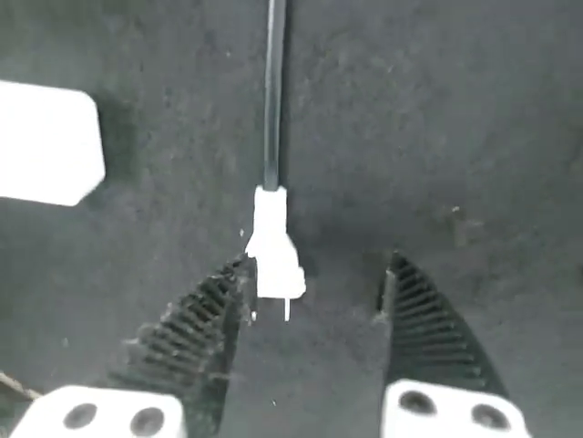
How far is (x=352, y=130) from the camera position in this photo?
13.0 cm

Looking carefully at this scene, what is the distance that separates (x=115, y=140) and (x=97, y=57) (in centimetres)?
2.6

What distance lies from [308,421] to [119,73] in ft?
0.595

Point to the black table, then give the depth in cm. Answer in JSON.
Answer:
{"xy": [474, 109], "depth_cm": 12.4}

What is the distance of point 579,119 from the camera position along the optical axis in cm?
12.4

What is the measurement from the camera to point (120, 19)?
11.7 cm

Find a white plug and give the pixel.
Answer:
(274, 256)

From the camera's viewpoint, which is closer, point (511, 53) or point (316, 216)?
point (511, 53)

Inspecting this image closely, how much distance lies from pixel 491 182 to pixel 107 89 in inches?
4.94

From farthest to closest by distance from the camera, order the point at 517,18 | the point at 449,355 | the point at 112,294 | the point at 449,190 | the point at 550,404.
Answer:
the point at 550,404, the point at 112,294, the point at 449,190, the point at 517,18, the point at 449,355

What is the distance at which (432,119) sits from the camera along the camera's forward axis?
0.415 feet

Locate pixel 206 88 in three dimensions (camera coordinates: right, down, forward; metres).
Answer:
(-0.024, -0.037, 0.125)

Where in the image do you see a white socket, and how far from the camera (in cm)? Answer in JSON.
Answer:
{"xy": [46, 140], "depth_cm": 13.3}

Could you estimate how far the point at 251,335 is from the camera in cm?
18.0

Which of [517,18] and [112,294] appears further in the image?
[112,294]

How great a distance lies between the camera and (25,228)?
0.512ft

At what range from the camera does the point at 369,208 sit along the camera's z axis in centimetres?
14.4

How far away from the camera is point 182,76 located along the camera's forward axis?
0.124m

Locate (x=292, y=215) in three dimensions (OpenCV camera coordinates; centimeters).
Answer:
(0.2, 0.1, 14.7)

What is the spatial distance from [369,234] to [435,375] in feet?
0.230
